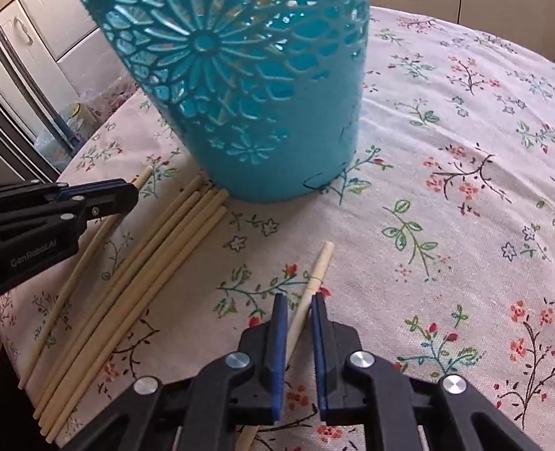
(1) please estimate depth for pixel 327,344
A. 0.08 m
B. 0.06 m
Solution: A.
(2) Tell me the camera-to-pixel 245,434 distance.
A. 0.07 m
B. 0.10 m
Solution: B.
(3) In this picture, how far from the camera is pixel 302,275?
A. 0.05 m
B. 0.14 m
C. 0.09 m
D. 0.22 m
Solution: B.
